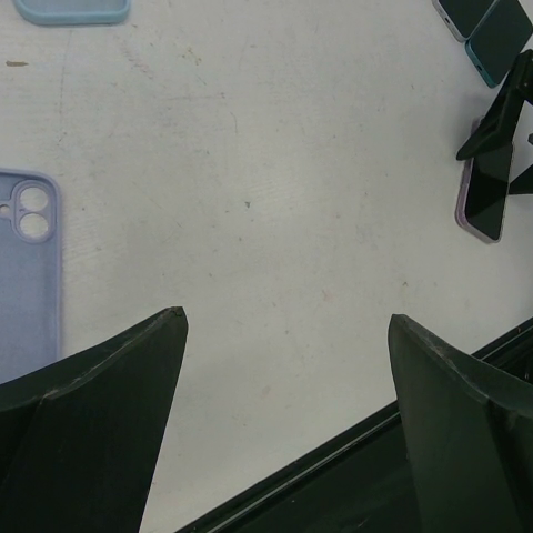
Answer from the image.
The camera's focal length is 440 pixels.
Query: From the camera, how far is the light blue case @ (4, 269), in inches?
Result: 10.9 inches
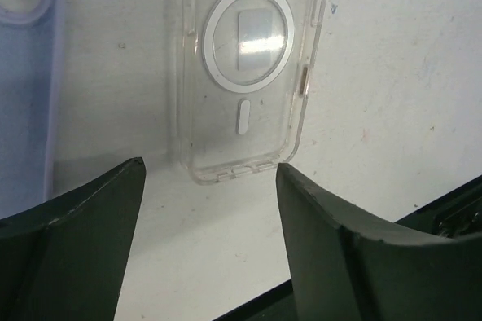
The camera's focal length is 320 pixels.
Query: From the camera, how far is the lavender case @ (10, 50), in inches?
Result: 4.6 inches
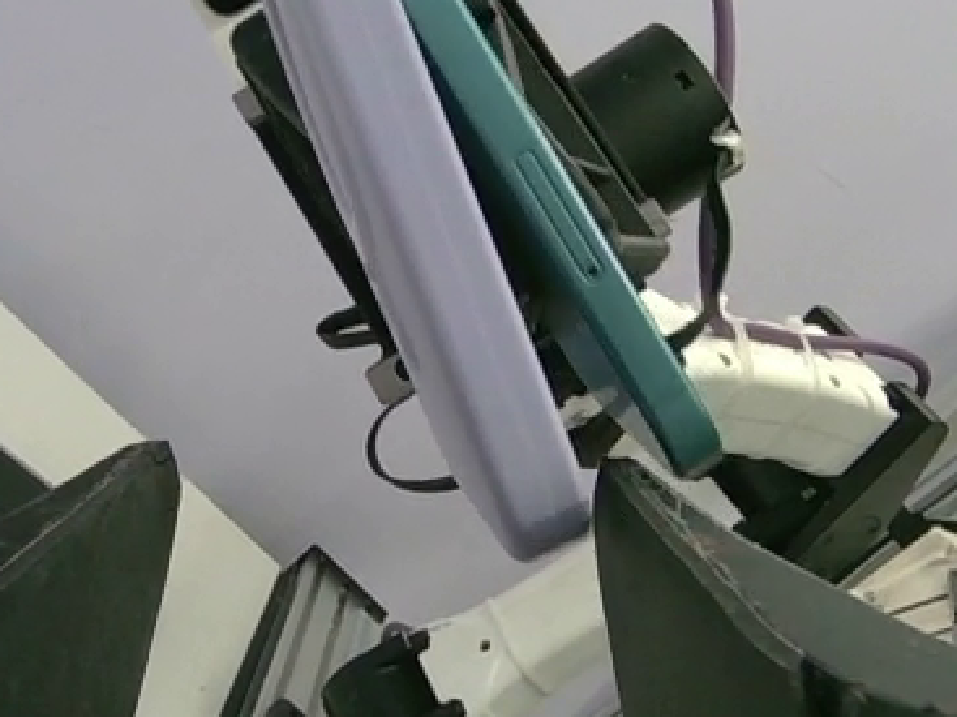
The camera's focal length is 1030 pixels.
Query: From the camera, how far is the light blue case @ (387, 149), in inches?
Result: 5.0 inches
